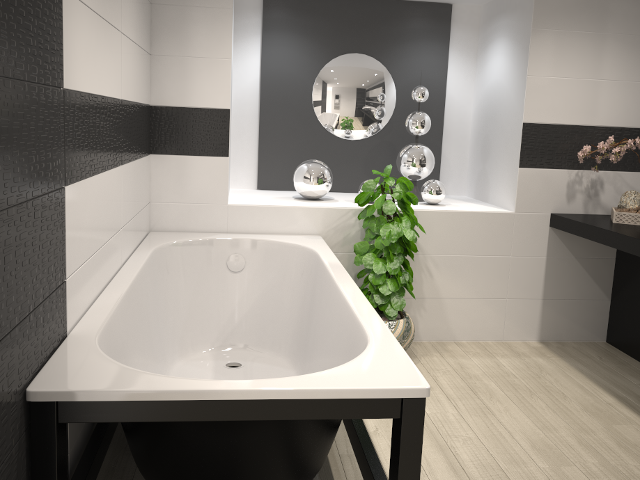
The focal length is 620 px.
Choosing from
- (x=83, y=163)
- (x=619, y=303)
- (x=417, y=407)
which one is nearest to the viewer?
(x=417, y=407)

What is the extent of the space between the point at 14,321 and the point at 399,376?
97 cm

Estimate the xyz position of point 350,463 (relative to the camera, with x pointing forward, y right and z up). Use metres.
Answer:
(2.51, 0.12, -0.89)

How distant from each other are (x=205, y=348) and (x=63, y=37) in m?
2.15

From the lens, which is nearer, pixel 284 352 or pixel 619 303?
pixel 284 352

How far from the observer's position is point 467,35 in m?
4.48

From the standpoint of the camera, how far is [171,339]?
3304 millimetres

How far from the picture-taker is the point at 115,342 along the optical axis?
211 centimetres

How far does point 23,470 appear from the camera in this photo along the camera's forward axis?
1512mm

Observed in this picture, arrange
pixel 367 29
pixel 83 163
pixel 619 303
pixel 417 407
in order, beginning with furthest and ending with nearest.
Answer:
pixel 367 29, pixel 619 303, pixel 83 163, pixel 417 407

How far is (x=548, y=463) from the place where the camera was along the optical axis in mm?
2591

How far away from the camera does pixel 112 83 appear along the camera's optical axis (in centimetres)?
240

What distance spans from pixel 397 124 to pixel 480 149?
2.02 feet

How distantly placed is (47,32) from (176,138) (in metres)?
1.97

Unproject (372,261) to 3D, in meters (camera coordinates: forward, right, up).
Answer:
(3.48, 0.30, -0.12)

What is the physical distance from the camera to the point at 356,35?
435 cm

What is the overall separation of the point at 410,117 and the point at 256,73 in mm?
1133

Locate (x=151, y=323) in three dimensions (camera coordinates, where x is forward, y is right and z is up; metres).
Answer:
(2.89, -0.79, -0.39)

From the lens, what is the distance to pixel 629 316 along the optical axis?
390cm

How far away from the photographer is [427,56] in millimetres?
4446

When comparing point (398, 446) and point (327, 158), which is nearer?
point (398, 446)

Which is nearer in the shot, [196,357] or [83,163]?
[83,163]

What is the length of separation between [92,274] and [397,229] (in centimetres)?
178
